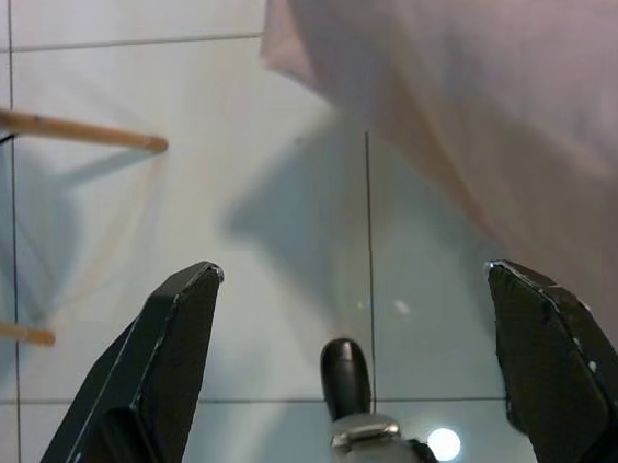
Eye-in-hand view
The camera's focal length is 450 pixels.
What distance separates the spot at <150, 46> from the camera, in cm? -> approximately 71.9 centimeters
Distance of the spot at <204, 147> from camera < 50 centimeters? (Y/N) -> N
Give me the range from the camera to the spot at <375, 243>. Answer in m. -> approximately 0.672 meters
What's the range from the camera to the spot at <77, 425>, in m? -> approximately 0.066 meters
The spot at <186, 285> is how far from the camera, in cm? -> approximately 9.3 centimeters
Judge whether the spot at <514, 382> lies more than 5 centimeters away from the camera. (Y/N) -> Y
